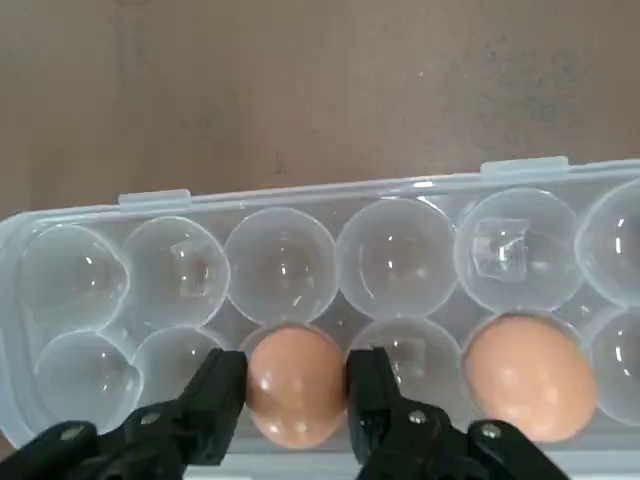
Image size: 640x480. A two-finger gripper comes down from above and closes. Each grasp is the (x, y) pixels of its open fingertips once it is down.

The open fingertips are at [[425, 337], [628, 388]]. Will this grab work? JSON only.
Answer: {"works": true}

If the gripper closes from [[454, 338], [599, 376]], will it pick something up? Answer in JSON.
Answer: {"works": true}

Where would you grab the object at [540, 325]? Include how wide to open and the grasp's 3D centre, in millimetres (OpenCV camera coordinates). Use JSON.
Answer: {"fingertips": [[460, 418], [580, 320]], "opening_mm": 59, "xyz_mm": [76, 49, 149]}

